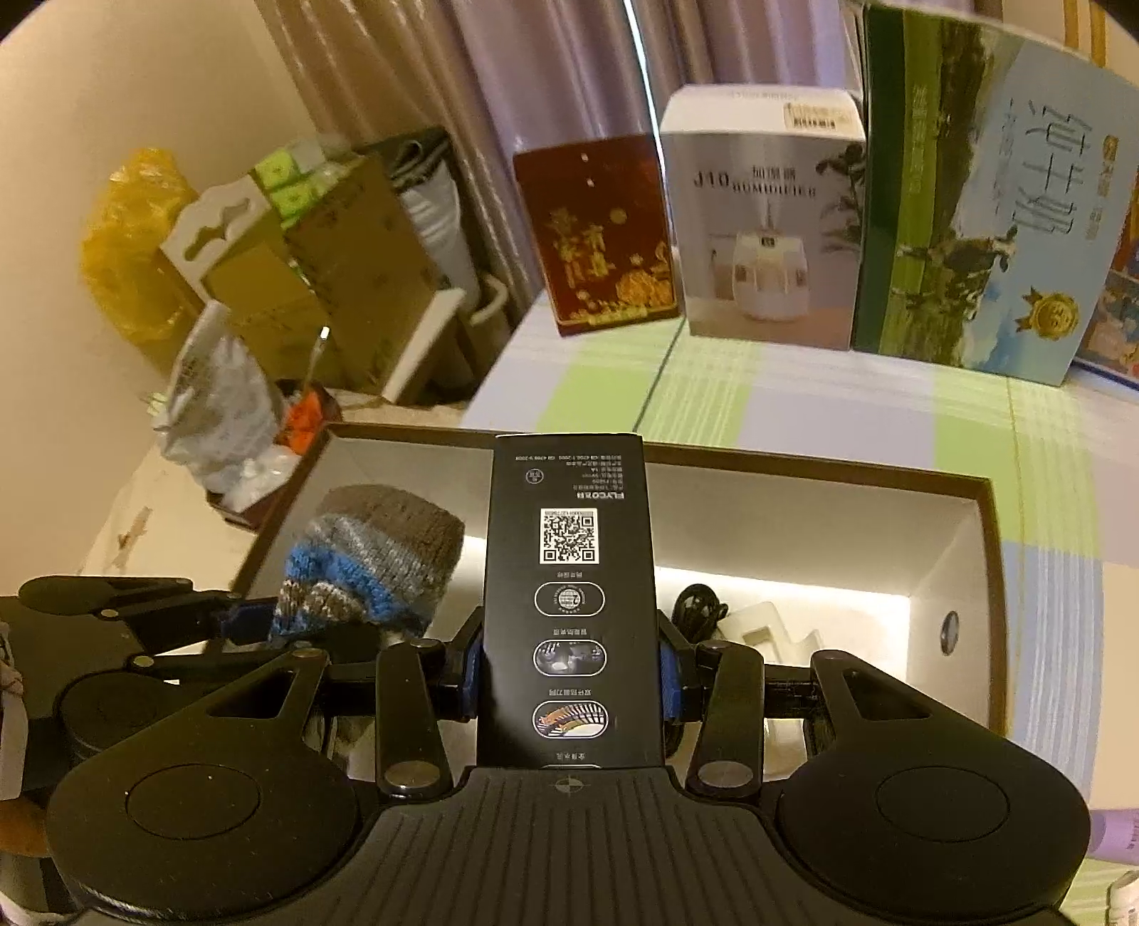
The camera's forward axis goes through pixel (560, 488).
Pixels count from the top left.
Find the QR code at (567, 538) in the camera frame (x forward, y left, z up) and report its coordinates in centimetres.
12.4, 0.0, -1.1

